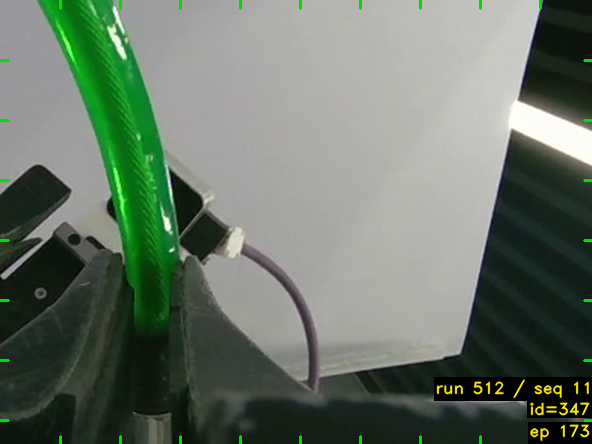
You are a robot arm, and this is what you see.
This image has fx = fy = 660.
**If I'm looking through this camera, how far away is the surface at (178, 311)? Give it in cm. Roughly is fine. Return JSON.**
{"result_cm": 11}

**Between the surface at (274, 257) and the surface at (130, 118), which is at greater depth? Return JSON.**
{"result": "surface at (274, 257)"}

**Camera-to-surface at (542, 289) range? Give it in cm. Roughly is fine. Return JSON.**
{"result_cm": 220}

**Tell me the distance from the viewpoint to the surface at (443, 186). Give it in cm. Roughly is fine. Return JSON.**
{"result_cm": 89}

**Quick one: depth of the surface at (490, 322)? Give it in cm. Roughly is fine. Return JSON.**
{"result_cm": 243}

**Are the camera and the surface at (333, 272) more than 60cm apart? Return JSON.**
{"result": true}

